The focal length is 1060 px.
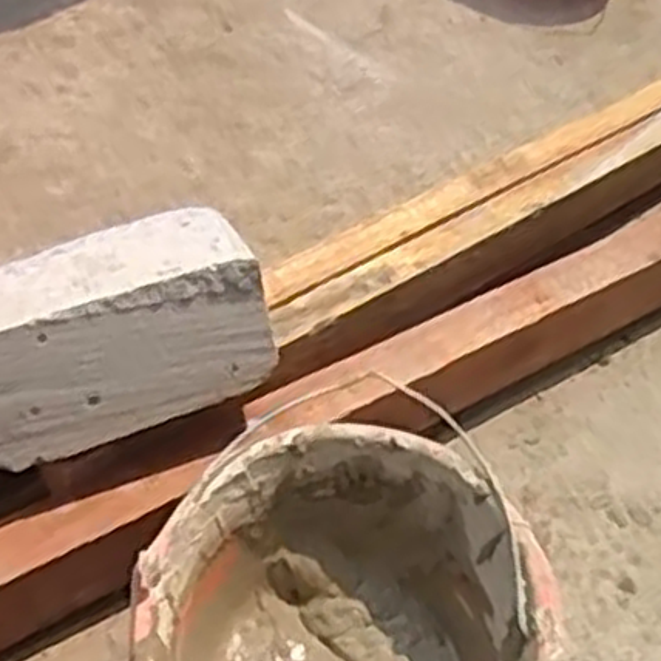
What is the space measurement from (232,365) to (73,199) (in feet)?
1.374

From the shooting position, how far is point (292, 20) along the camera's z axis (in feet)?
4.462

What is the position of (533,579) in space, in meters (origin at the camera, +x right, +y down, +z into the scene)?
(0.119, 0.145, 0.629)

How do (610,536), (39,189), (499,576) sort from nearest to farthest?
(499,576)
(610,536)
(39,189)

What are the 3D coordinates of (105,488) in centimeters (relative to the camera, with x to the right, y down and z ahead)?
(-15.5, 10.8, 74.7)

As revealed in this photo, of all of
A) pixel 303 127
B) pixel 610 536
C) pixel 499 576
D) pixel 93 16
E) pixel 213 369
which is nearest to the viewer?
pixel 499 576

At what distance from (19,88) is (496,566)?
0.829 m

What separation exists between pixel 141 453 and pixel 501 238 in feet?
1.255

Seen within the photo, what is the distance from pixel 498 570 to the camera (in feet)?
2.160

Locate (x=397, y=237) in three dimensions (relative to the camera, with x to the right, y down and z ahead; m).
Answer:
(0.059, -0.083, 0.930)

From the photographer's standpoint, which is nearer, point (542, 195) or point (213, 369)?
point (213, 369)

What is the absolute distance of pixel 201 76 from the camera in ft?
4.121

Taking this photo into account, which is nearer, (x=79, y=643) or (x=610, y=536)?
(x=79, y=643)

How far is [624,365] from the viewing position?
3.144 ft

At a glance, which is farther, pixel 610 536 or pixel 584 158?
pixel 584 158

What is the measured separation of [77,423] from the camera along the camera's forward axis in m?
0.701

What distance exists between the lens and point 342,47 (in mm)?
1328

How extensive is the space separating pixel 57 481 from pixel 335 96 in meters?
0.646

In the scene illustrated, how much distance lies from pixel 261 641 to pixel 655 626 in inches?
11.45

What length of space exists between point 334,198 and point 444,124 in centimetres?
19.8

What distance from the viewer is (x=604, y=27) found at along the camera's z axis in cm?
142.5

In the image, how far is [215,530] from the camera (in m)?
0.673

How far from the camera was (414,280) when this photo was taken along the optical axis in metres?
0.909
